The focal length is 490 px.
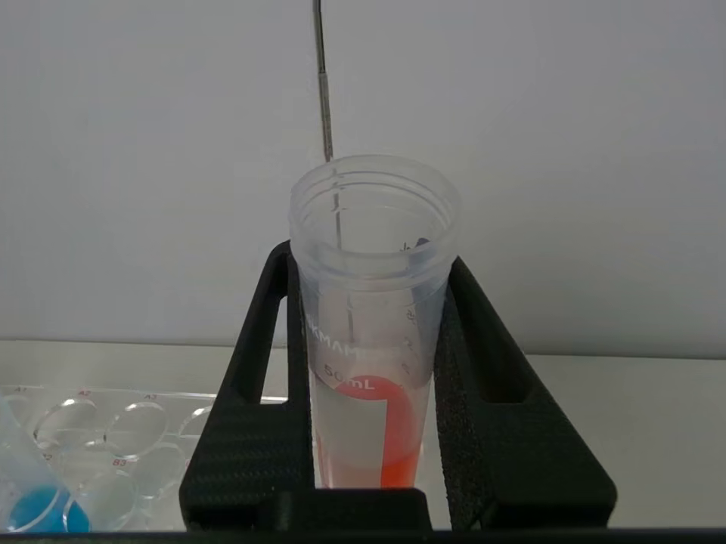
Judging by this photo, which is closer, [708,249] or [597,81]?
[597,81]

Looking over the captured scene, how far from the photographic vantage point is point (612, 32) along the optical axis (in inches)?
9.07

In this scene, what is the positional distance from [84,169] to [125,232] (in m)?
0.048

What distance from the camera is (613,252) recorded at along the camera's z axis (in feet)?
1.019

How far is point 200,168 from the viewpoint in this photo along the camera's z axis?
28.3cm

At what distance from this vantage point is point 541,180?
11.07 inches

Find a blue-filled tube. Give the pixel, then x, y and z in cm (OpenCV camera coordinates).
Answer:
(2, 472), at (-14.6, 8.1, 18.5)

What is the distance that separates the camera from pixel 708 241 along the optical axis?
0.301 metres

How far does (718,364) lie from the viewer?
343 mm

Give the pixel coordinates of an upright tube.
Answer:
(372,317)

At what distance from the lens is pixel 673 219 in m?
0.292

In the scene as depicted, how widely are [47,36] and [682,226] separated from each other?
0.365 metres

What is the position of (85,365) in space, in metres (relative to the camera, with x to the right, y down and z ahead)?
(-0.213, 0.072, 0.357)

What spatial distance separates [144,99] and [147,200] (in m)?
0.067

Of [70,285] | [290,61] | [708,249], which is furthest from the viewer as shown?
[70,285]

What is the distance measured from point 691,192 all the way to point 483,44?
0.481 feet

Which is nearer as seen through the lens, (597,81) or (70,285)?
(597,81)

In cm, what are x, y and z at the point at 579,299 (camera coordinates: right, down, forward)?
(14.3, 1.8, 33.5)

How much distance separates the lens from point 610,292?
0.330m
